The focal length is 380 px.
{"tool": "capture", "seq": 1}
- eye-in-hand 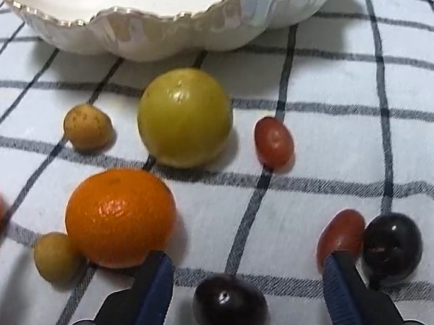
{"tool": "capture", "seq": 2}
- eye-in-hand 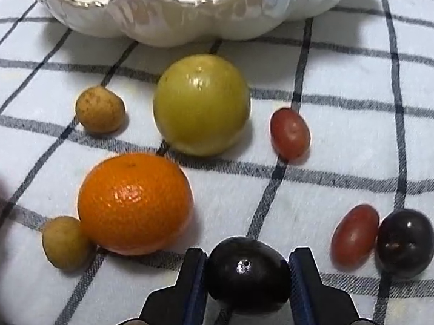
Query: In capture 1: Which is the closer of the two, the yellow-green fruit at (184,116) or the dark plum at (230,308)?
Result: dark plum
